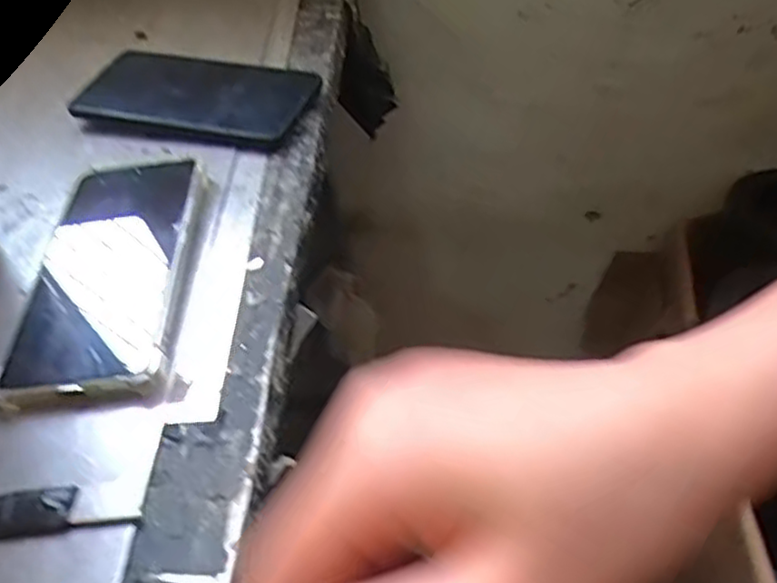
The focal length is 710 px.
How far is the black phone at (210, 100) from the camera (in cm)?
49.6
